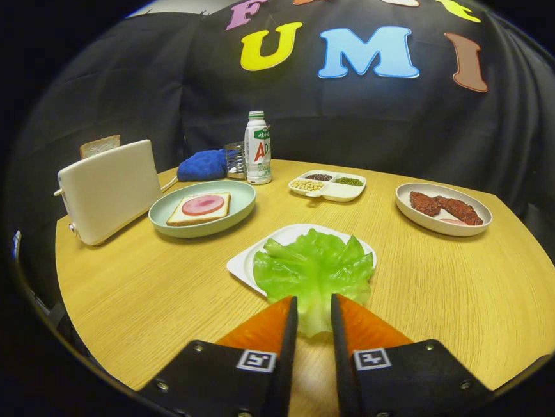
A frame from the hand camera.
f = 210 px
Query: The spot at pixel (468, 306) nearer to the lens than the spot at pixel (493, 245)? (yes/no)
Result: yes
Query: please estimate depth for the spot at pixel (405, 351)
Roughly is fine. Say it as you would aloud.
Result: fifty-one millimetres
Query: Find which of the spot at pixel (476, 131) and the spot at pixel (417, 223) lies farther from the camera.
Result: the spot at pixel (476, 131)
